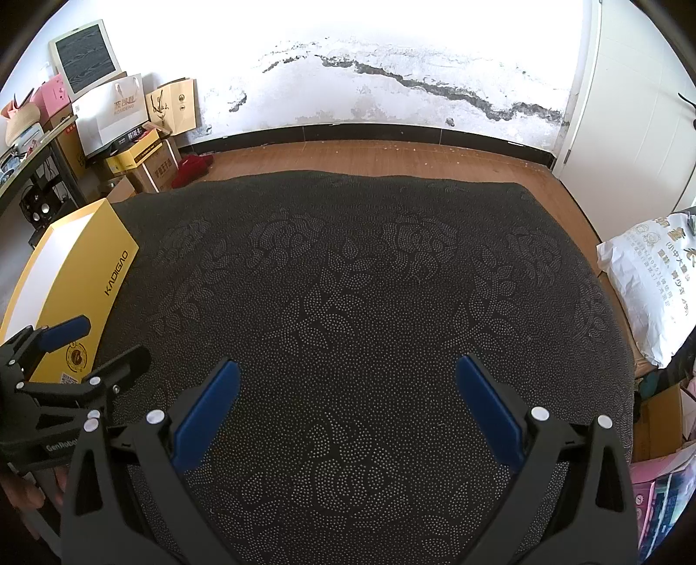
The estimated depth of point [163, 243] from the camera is 12.7 in.
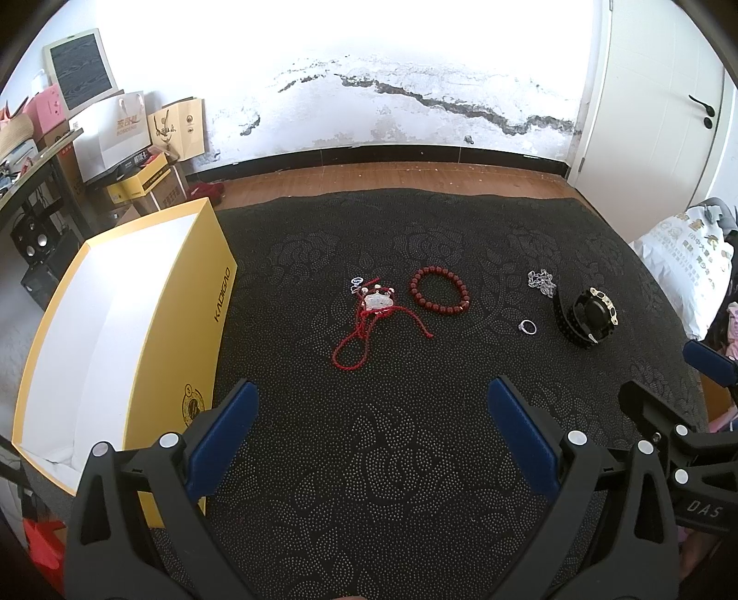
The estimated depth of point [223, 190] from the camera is 52.8 in.
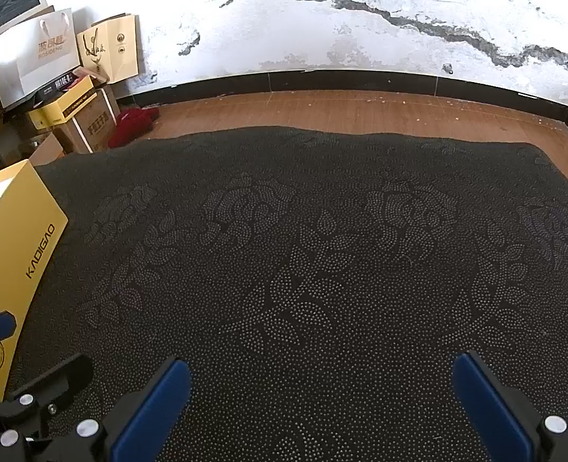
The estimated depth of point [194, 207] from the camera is 13.1 in.
